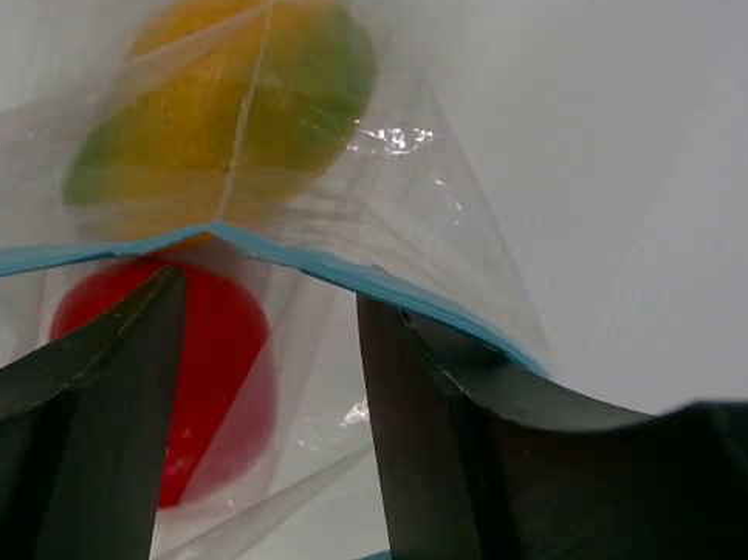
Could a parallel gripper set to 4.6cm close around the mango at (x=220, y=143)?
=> No
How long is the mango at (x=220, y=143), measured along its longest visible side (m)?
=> Roughly 0.121m
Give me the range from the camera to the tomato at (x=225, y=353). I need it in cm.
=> Roughly 17.9cm
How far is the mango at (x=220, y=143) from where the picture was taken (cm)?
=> Roughly 18.9cm
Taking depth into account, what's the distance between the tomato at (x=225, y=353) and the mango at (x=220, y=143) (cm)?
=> Roughly 6.4cm
